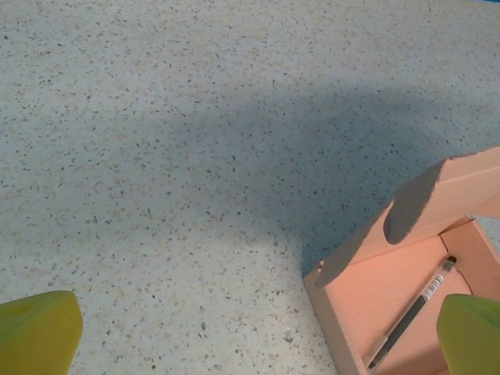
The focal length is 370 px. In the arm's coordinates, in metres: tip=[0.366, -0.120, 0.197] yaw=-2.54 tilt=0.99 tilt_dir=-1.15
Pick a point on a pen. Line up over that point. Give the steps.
Pen: at (389, 339)
Going straight down, the gripper lands at: (190, 348)
Offset right in the picture ≈ 0.153 m
Offset up in the picture ≈ 0.009 m
Picture right, in the arm's axes = (cos(yaw), sin(yaw)) = (cos(-2.54), sin(-2.54)) = (-0.824, -0.566)
Picture up, in the arm's axes = (-sin(yaw), cos(yaw)) = (0.566, -0.824)
Move = offset right * picture right + offset up * picture up = 0.153 * (-0.824, -0.566) + 0.009 * (0.566, -0.824) = (-0.121, -0.094) m
Target = tip + move = (0.366, -0.120) + (-0.121, -0.094) = (0.245, -0.214) m
Distance to move = sqrt((-0.121)^2 + (-0.094)^2) = 0.153 m
Lined up already (within 0.02 m)? 0.153 >= 0.02, so no
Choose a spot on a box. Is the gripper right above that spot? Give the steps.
Box: at (360, 290)
Going straight down, the gripper lands at: (190, 348)
Offset right in the picture ≈ 0.134 m
Offset up in the picture ≈ 0.046 m
Picture right, in the arm's axes = (cos(yaw), sin(yaw)) = (cos(-2.54), sin(-2.54)) = (-0.824, -0.566)
Picture up, in the arm's axes = (-sin(yaw), cos(yaw)) = (0.566, -0.824)
Move = offset right * picture right + offset up * picture up = 0.134 * (-0.824, -0.566) + 0.046 * (0.566, -0.824) = (-0.084, -0.114) m
Target = tip + move = (0.366, -0.120) + (-0.084, -0.114) = (0.282, -0.234) m
Distance to move = sqrt((-0.084)^2 + (-0.114)^2) = 0.142 m
Lined up (within 0.02 m)? 0.142 >= 0.02, so no
